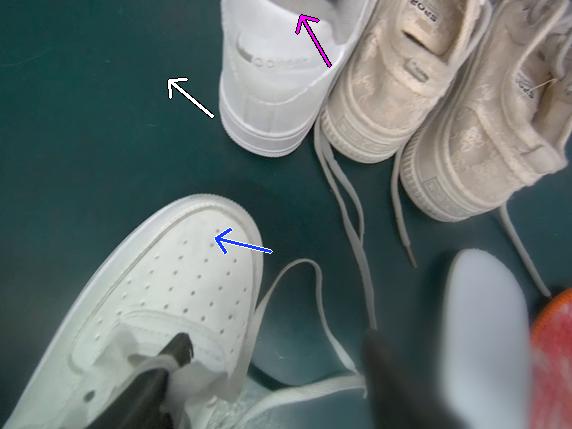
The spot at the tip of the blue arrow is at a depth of 13.8 centimetres.
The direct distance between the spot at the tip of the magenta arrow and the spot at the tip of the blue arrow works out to 10.7 centimetres.
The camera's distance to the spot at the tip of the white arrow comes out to 19.6 centimetres.
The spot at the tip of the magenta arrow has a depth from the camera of 9.4 centimetres.
